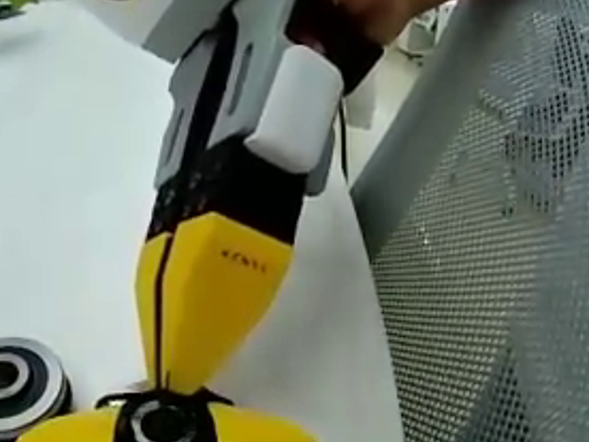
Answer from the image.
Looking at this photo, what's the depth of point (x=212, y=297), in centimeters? The estimated depth of point (x=212, y=297) from the camera is 10.8 centimeters.
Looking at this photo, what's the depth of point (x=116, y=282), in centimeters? The estimated depth of point (x=116, y=282) from the camera is 19.3 centimeters.
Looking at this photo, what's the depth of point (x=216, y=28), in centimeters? The estimated depth of point (x=216, y=28) from the camera is 15.7 centimeters.
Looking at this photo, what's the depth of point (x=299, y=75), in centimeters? The estimated depth of point (x=299, y=75) from the camera is 11.3 centimeters.
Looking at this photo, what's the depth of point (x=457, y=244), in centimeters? The estimated depth of point (x=457, y=244) from the camera is 22.6 centimeters.
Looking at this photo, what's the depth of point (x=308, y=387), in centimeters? The estimated depth of point (x=308, y=387) from the camera is 16.1 centimeters.
